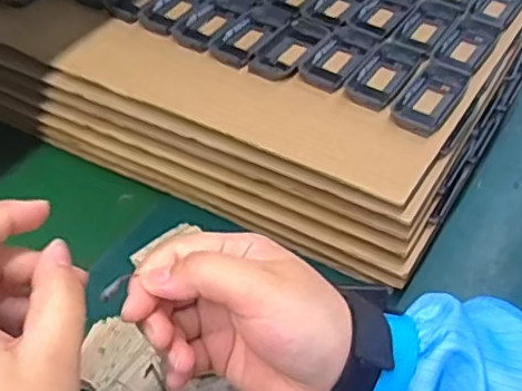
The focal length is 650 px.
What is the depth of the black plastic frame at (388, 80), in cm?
51.2
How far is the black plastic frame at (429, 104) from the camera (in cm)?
49.5
